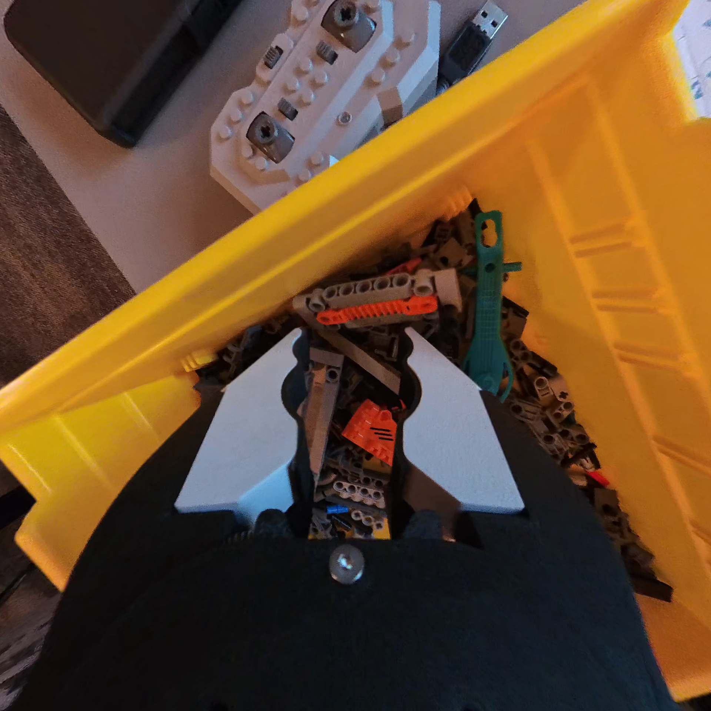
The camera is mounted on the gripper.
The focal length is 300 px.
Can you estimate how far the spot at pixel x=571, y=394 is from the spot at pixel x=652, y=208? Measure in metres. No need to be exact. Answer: about 0.11 metres
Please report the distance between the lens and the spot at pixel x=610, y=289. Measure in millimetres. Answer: about 107 millimetres
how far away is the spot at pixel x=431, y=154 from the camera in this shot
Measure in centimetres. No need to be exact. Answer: about 8 centimetres
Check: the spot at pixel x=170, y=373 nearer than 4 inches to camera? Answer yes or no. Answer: no
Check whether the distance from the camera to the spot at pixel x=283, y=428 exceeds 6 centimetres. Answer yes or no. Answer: yes
